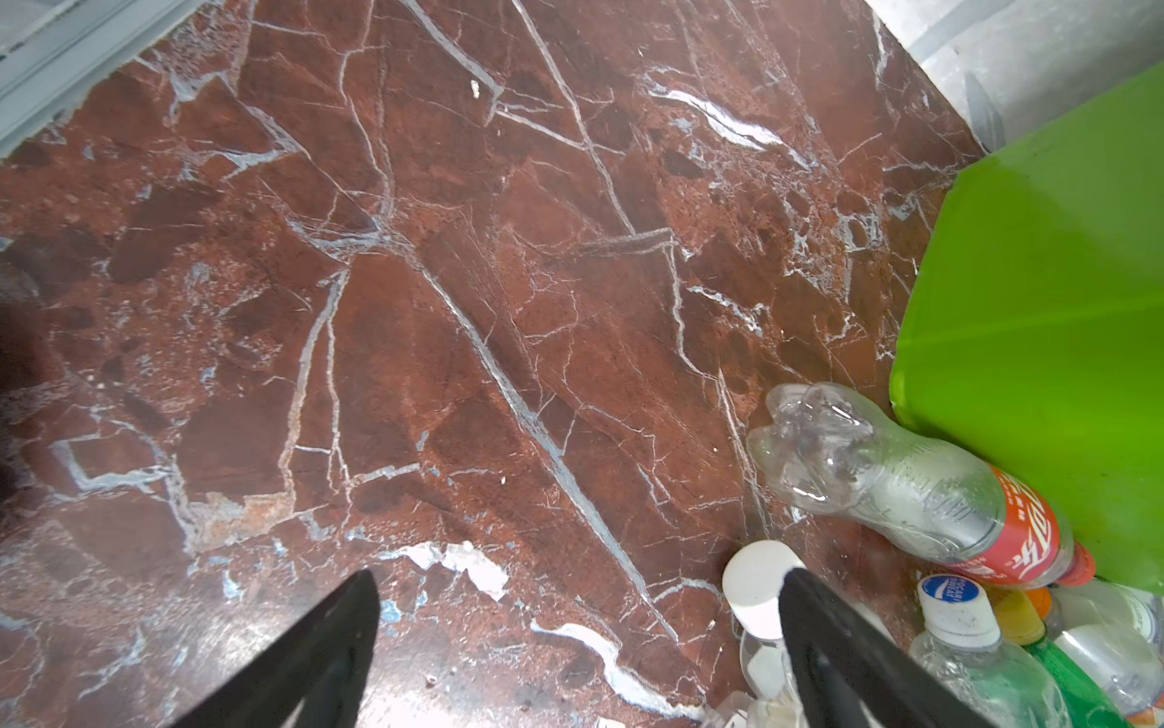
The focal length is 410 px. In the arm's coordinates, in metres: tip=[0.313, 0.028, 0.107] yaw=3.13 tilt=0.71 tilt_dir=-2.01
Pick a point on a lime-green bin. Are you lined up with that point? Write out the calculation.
Lime-green bin: pixel (1028, 367)
Where the gripper would land, going straight down: (502, 520)
Offset right in the image ≈ 0.247 m
Offset up in the image ≈ 0.066 m
Image right, in the arm's axes = (cos(yaw), sin(yaw)) = (cos(3.13), sin(3.13)) = (-1.000, 0.012)
Image up, in the arm's axes = (-sin(yaw), cos(yaw)) = (-0.012, -1.000)
Move = offset right × image right + offset up × image up = 0.247 × (-1.000, 0.012) + 0.066 × (-0.012, -1.000) = (-0.248, -0.063) m
Target = tip + move = (0.313, 0.028) + (-0.248, -0.063) = (0.065, -0.035) m
Distance to move = √((-0.248)² + (-0.063)²) = 0.256 m
Lined up (within 0.02 m)? 0.256 ≥ 0.02, so no
